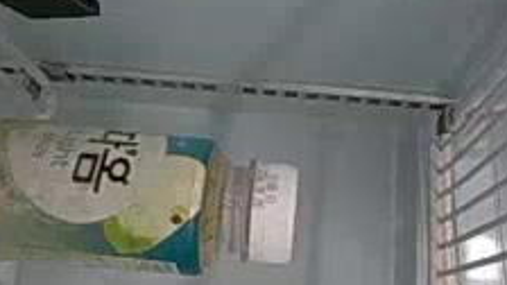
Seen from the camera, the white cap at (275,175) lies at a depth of 189 mm.
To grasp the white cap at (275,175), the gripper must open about 17 mm.
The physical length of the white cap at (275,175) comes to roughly 37 mm.
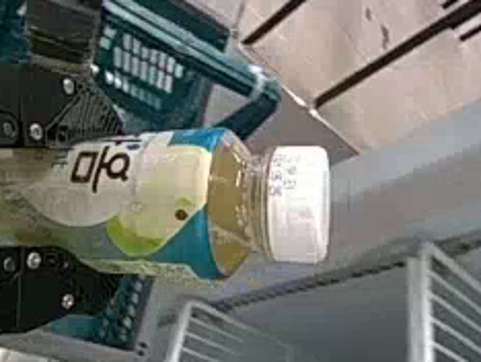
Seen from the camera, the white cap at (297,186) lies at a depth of 142 mm.
